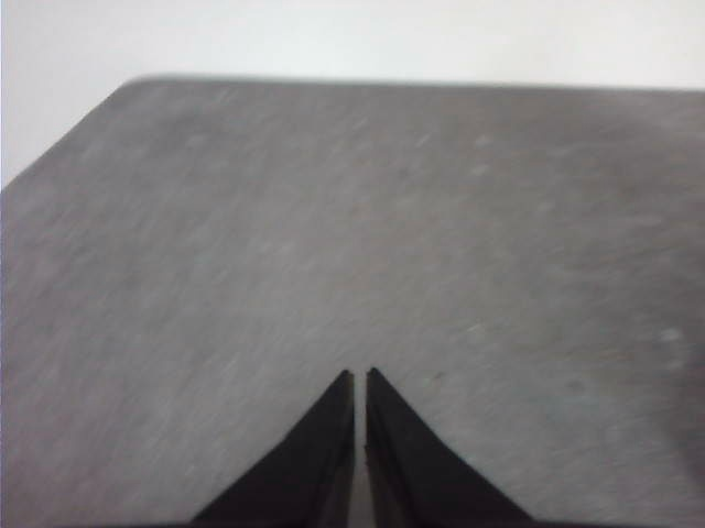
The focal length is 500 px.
- Does pixel <147, 54> or pixel <375, 156> sit farther from the camera? Tell me briefly.
- That would be pixel <147, 54>.
- Relative to the camera, is pixel <212, 112> farther off than pixel <394, 72>? Reply YES or NO.
- NO.
- Taking depth into account, what's the distance between pixel <58, 185> and pixel <375, 156>? Tell me briefly.
- It's about 288 mm.
- Estimate how far from the lens pixel <448, 410> is. Tell me briefly.
- Close to 257 mm.
